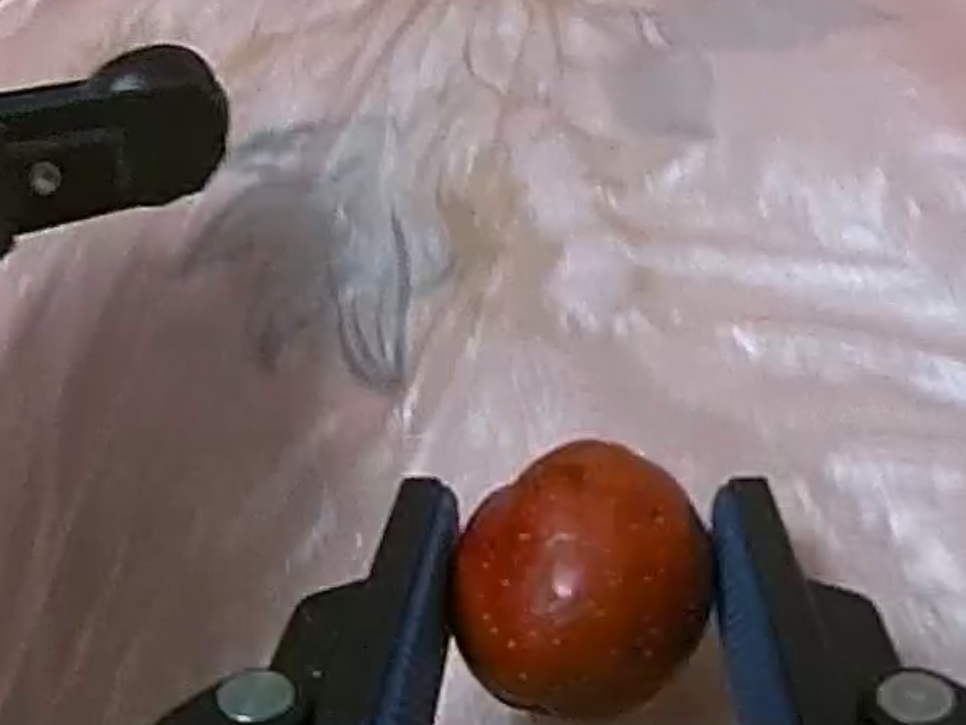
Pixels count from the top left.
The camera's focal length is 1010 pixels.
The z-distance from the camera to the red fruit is 10.0 cm.
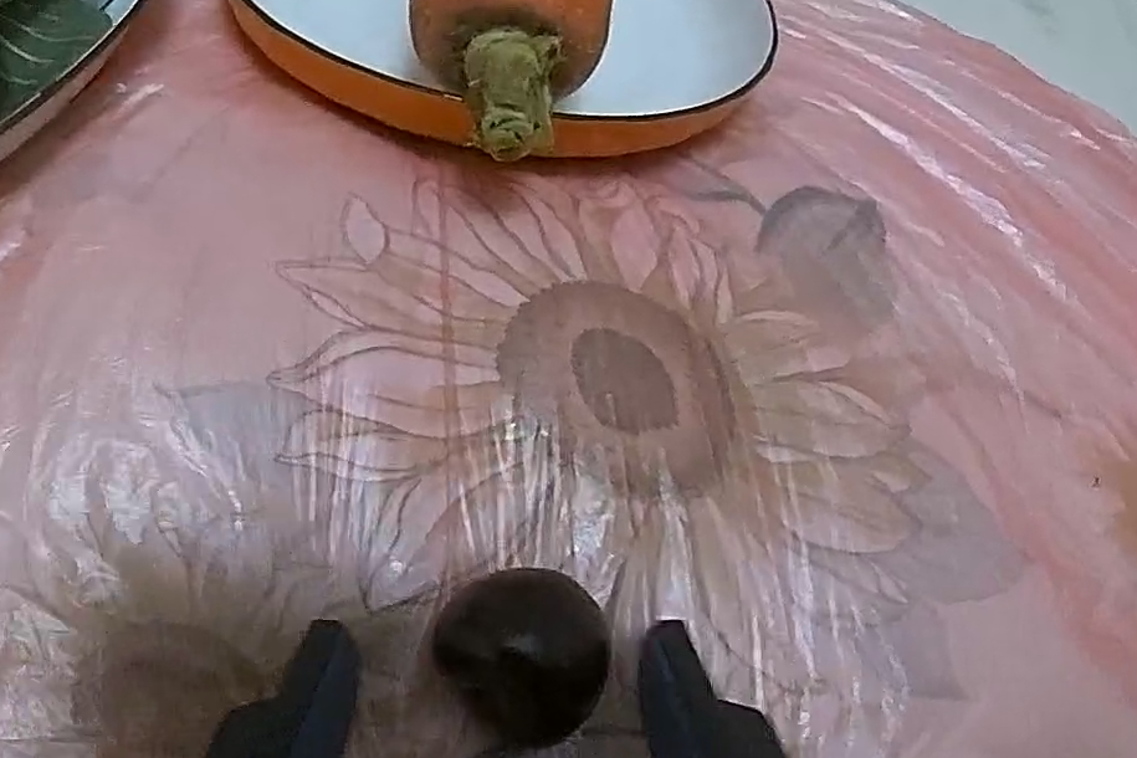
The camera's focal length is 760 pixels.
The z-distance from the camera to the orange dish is 16.8 cm.
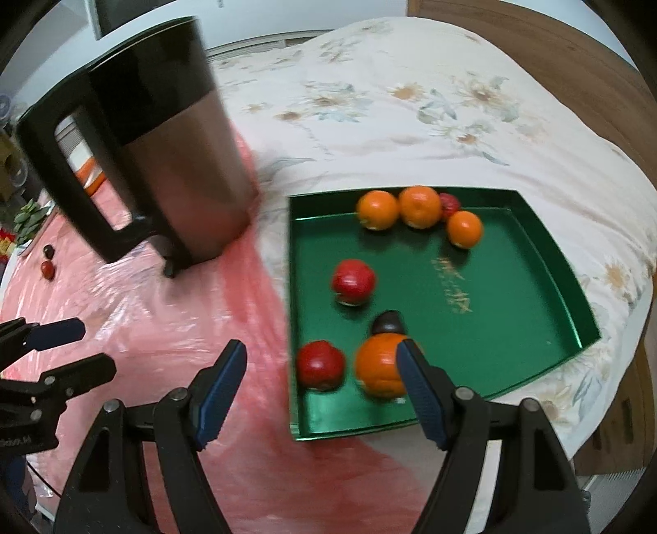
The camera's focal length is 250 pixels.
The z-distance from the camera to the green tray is 20.1 cm.
